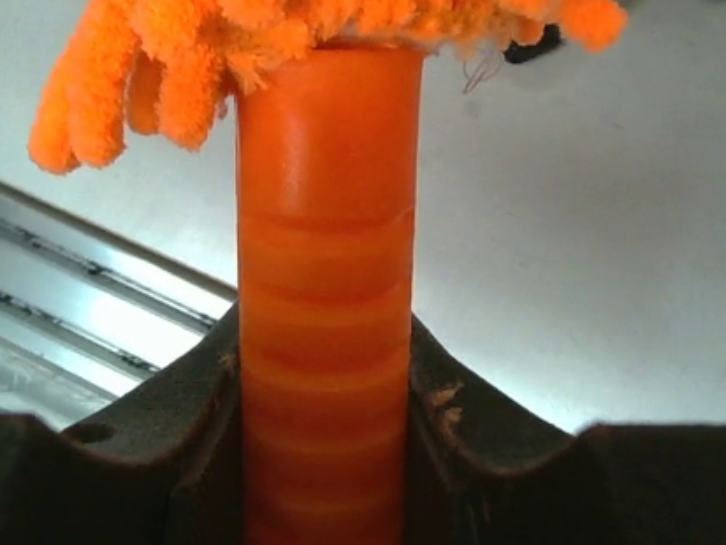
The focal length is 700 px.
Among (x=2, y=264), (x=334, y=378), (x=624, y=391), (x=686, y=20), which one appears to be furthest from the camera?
(x=2, y=264)

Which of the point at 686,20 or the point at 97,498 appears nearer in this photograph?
the point at 97,498

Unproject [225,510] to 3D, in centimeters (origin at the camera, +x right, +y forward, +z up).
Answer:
(-1.6, 8.2, -2.8)

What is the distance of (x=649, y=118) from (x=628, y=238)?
0.04 meters

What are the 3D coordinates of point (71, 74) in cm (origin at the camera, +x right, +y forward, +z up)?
(-3.1, 7.1, 2.1)

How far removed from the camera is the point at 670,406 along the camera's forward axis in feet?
0.88

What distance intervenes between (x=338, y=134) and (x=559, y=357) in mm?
211

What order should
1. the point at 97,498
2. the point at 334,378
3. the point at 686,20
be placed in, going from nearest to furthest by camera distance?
1. the point at 97,498
2. the point at 334,378
3. the point at 686,20

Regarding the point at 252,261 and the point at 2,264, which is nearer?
the point at 252,261

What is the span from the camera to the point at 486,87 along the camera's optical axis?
0.854 ft

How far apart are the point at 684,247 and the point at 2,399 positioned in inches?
11.26

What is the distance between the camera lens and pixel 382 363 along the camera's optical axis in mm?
90

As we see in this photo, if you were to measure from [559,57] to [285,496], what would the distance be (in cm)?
21.3

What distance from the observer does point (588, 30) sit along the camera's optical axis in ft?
0.29

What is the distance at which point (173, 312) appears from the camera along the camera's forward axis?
28.8cm

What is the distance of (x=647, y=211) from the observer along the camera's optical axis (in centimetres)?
25.9

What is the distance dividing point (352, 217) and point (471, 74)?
194mm

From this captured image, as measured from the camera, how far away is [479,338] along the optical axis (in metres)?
0.27

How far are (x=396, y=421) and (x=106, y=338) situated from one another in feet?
0.75

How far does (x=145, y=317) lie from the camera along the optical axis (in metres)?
0.29

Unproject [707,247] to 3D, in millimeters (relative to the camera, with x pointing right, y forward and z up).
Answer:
(126, 258, 10)

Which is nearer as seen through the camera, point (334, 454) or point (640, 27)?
point (334, 454)

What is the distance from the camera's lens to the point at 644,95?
9.98 inches
